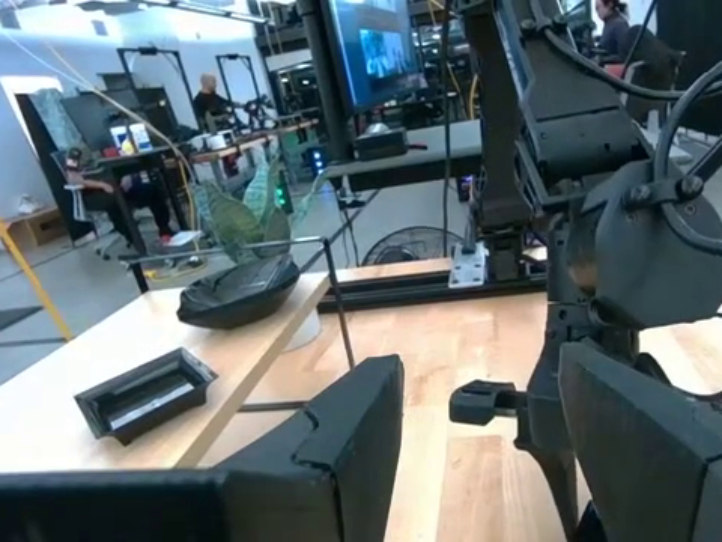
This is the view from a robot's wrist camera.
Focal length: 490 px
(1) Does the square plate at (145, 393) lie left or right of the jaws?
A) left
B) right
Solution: A) left
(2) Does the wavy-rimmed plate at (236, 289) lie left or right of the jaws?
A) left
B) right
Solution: A) left
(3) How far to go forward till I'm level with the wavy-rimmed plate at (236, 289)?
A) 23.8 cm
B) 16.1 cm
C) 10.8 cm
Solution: A) 23.8 cm
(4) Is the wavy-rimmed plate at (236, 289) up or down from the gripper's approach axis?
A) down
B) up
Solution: A) down
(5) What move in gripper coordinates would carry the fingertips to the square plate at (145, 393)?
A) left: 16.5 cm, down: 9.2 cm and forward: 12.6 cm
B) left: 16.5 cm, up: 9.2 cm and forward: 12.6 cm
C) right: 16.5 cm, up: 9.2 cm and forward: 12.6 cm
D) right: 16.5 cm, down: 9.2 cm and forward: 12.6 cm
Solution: A) left: 16.5 cm, down: 9.2 cm and forward: 12.6 cm
